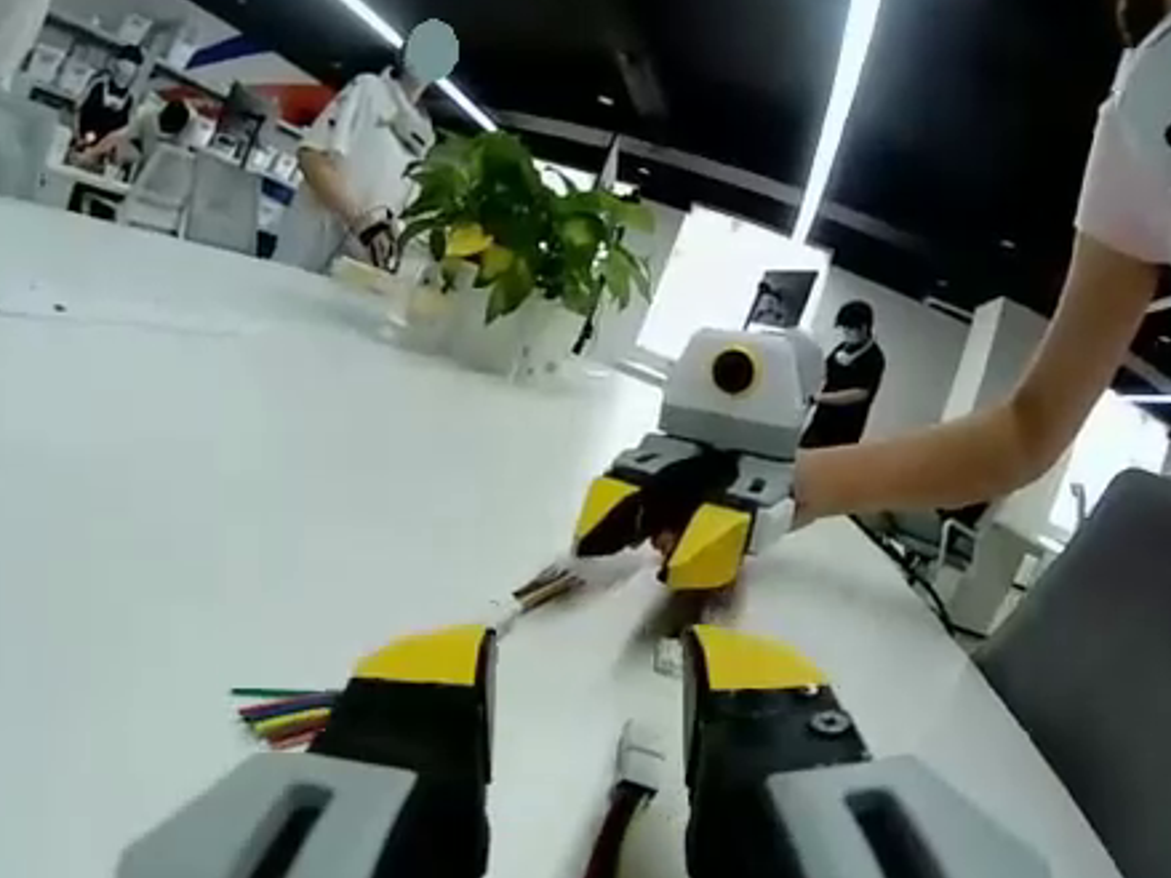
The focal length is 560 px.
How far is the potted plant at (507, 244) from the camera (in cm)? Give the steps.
Physical size ≈ 25.3 cm
Opposite edges: (438, 278), (609, 195)
Size in the image = √((609 - 438)² + (278 - 195)²) = 190 px
Depth = focal length × physical size / size in the image = 560 × 25.3 / 190 = 74.6 cm
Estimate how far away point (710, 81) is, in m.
3.407
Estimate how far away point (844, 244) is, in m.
5.014
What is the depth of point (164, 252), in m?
0.609
